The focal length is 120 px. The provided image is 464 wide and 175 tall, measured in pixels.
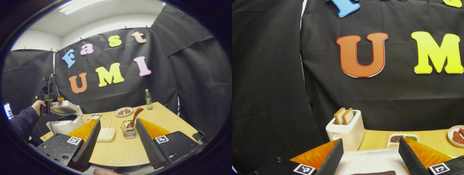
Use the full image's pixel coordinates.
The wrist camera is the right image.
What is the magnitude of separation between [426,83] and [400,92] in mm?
160

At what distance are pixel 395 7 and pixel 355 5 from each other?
0.832 feet

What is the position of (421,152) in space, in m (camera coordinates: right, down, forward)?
(0.072, 0.079, 0.087)

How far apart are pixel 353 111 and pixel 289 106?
398 millimetres

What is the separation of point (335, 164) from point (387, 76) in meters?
0.567

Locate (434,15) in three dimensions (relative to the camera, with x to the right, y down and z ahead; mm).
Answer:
(465, -497, 413)

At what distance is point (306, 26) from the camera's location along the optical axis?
0.682 m

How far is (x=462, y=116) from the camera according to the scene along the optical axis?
445 millimetres

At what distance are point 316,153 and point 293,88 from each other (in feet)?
2.139

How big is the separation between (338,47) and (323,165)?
0.695 metres

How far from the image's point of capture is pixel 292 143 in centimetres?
62.2

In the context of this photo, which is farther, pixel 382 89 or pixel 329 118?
pixel 329 118

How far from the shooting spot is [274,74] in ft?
1.892

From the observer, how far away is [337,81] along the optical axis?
703mm

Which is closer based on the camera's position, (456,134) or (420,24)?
(456,134)

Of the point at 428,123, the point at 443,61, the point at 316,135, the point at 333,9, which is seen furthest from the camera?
the point at 316,135

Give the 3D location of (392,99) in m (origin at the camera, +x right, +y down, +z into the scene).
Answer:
(0.245, 0.074, 0.608)

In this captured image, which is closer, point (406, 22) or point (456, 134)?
point (456, 134)

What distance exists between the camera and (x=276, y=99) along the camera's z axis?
0.583 metres

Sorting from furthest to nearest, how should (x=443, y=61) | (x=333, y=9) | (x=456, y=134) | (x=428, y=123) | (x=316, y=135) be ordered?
(x=316, y=135)
(x=333, y=9)
(x=428, y=123)
(x=443, y=61)
(x=456, y=134)

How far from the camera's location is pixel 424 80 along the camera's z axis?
525 millimetres

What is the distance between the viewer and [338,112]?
49.4 centimetres

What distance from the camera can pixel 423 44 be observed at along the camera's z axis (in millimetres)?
491
